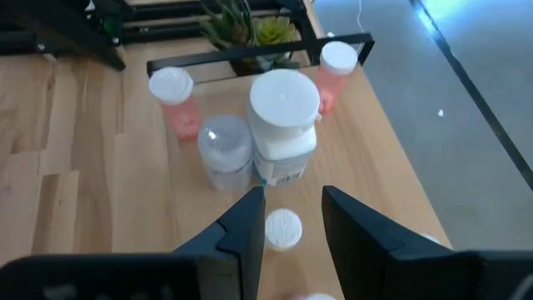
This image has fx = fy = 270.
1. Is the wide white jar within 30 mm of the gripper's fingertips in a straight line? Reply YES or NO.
NO
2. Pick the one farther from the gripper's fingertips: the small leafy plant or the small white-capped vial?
The small leafy plant
